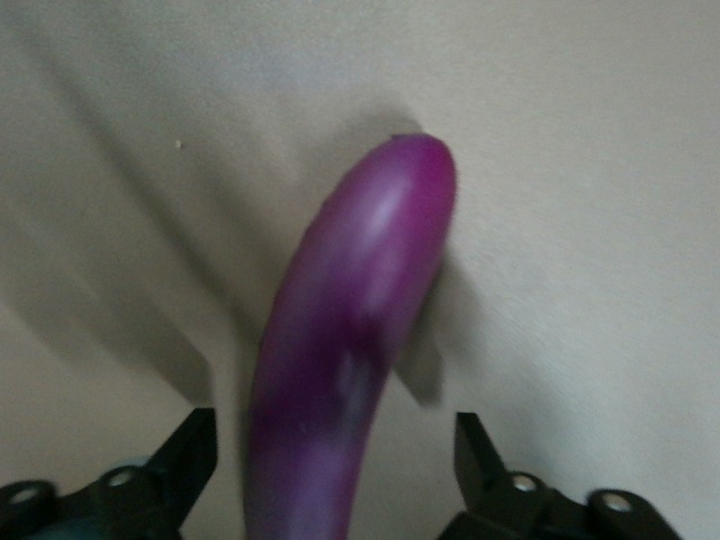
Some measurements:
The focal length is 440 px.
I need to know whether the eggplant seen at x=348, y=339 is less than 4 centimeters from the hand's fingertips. No
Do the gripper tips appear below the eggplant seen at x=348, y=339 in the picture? Yes
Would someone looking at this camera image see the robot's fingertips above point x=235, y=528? Yes
